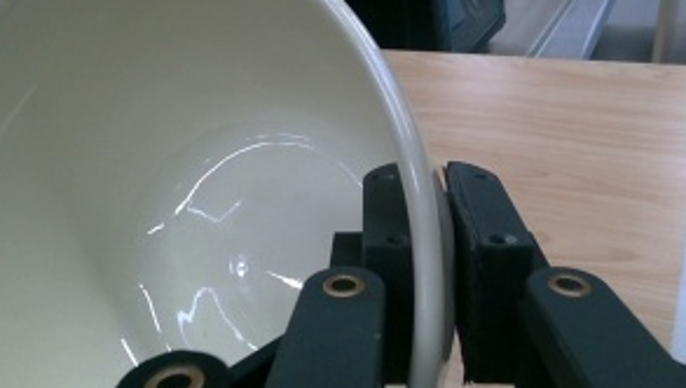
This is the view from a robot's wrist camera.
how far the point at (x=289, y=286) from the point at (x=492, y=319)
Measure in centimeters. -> Around 6.8 cm.
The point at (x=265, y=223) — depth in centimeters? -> Around 13.2 cm.
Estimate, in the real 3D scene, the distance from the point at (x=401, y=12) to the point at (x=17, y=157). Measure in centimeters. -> Around 140.3 cm.
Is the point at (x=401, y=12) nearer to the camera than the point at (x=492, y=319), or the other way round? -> The point at (x=492, y=319).
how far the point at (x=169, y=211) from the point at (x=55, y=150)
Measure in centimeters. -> Around 3.3 cm.
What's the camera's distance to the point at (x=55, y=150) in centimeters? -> Around 13.9 cm.
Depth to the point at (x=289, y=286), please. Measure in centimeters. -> Around 12.9 cm.
